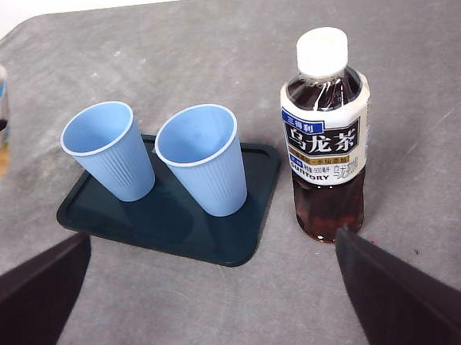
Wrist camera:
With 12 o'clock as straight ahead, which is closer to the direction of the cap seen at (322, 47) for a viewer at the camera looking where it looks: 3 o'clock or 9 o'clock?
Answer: 3 o'clock
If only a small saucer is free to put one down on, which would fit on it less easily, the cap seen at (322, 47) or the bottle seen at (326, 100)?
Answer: the bottle
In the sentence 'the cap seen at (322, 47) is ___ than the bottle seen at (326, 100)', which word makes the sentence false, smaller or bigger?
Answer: bigger
